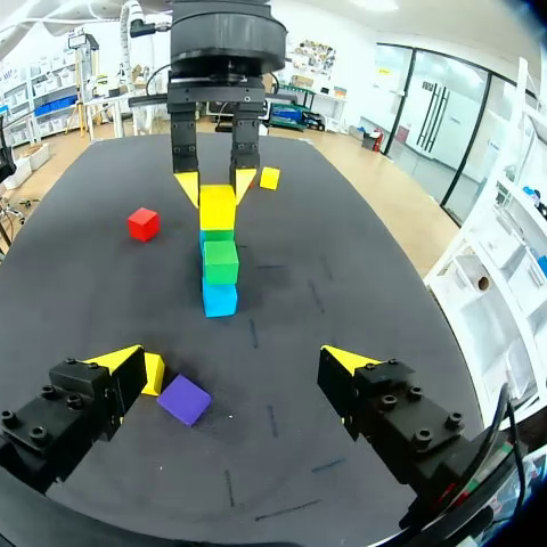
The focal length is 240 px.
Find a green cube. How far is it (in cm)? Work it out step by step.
Location: (219, 253)
Edges: (221, 242), (221, 284)
Apparent size = 284 − 242 = 42 px
True size ≈ 4.0 cm
Distance = focal length × true size ÷ apparent size = 240 × 4.0 ÷ 42 = 22.9 cm
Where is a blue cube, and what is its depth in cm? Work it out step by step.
Location: (219, 296)
Edges: (203, 297), (237, 295)
Apparent size = √((237 − 203)² + (297 − 295)²) = 34 px
True size ≈ 3.2 cm
Distance = focal length × true size ÷ apparent size = 240 × 3.2 ÷ 34 = 22.6 cm
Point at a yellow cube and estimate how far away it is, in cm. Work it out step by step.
Location: (217, 210)
Edges: (199, 207), (235, 207)
Apparent size = 235 − 199 = 36 px
True size ≈ 3.1 cm
Distance = focal length × true size ÷ apparent size = 240 × 3.1 ÷ 36 = 20.7 cm
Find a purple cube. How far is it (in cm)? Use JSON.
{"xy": [184, 399], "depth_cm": 15.4}
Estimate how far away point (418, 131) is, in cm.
271.4
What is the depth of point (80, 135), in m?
2.786
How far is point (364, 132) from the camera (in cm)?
365.1
